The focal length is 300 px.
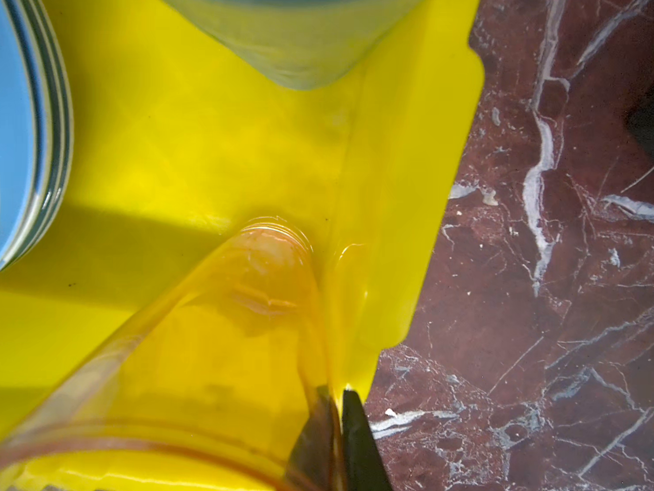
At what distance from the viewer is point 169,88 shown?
0.159 metres

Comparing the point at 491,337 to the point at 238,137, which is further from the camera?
the point at 491,337

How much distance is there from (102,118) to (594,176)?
0.979 feet

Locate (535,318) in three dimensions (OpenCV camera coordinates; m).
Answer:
(0.154, 0.050, 0.221)

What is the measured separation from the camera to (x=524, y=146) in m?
0.182

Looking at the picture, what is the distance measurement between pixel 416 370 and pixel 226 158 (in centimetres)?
19.3

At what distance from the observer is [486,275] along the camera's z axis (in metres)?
0.208

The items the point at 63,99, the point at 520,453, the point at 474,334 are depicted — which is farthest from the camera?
the point at 520,453

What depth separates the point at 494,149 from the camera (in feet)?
0.598

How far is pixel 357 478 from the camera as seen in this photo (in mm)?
63

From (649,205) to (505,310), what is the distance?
11.5 centimetres

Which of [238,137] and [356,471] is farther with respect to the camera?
[238,137]

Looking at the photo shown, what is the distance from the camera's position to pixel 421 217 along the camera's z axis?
9.2 centimetres

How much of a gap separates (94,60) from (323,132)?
12.2 centimetres

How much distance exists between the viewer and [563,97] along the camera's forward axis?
0.574 feet

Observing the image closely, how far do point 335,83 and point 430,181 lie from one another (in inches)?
4.00

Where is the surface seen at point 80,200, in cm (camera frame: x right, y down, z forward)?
(-14.1, -2.5, 17.3)

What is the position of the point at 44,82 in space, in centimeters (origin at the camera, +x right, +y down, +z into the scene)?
(-11.5, -6.2, 12.1)

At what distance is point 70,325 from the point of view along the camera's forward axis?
197mm

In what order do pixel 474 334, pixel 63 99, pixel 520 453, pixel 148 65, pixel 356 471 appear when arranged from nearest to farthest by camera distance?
pixel 356 471, pixel 63 99, pixel 148 65, pixel 474 334, pixel 520 453

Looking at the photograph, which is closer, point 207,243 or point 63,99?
point 63,99

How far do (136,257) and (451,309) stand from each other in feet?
0.691

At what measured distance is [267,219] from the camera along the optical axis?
0.183 meters
